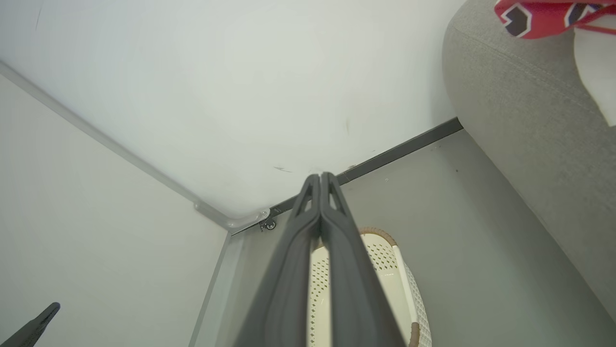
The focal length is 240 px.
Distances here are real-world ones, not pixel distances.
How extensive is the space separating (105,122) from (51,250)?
357mm

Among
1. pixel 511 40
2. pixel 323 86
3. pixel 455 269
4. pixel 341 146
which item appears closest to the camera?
pixel 511 40

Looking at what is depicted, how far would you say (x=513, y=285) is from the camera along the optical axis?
393 millimetres

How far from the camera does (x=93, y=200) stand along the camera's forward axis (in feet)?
2.008

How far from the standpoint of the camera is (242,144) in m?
0.709

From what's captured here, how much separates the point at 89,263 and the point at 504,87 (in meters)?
0.871

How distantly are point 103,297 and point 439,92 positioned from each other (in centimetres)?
95.1

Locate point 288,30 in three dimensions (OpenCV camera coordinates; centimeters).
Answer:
(-3.7, -29.6, 49.6)

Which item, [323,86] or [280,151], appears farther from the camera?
[280,151]

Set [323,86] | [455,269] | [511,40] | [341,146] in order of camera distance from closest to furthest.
[511,40] < [455,269] < [323,86] < [341,146]

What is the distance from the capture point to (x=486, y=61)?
303 mm

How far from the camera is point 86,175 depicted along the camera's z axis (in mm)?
622

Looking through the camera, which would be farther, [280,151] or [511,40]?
[280,151]

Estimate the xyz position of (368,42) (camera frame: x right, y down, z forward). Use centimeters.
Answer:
(13.3, -27.6, 50.5)

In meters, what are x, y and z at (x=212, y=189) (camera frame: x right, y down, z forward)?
(-0.334, 0.061, 0.848)

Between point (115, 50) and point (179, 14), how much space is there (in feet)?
0.620

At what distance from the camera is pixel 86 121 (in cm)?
66.5

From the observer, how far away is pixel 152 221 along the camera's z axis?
0.716 m

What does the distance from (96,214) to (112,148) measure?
206mm

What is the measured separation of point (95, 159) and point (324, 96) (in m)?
0.659

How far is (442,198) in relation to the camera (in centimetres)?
56.5

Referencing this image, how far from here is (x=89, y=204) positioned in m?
0.603
